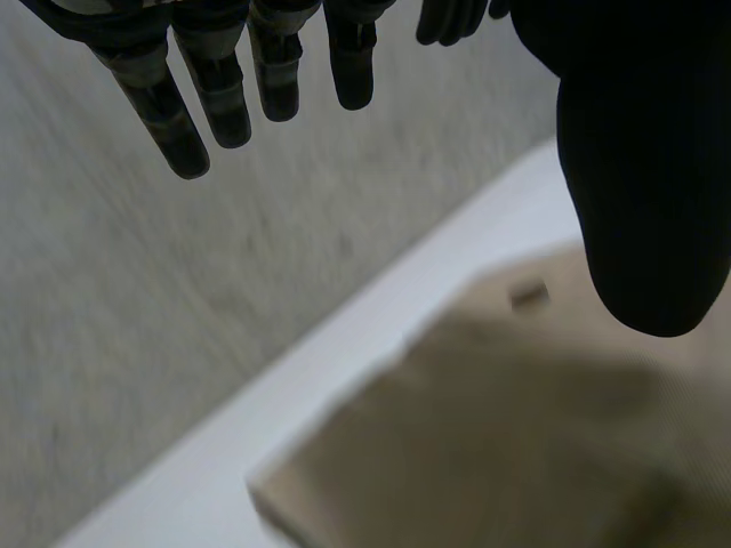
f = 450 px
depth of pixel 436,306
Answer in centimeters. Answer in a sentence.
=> From the viewpoint of this photo, pixel 436,306 is 44.2 centimetres away.
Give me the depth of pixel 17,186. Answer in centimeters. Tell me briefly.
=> The picture puts pixel 17,186 at a depth of 49.1 centimetres.
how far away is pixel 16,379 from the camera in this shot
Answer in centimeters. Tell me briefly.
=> By my estimate, pixel 16,379 is 48.6 centimetres from the camera.
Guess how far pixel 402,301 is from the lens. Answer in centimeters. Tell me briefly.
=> Pixel 402,301 lies at roughly 51.4 centimetres from the camera.
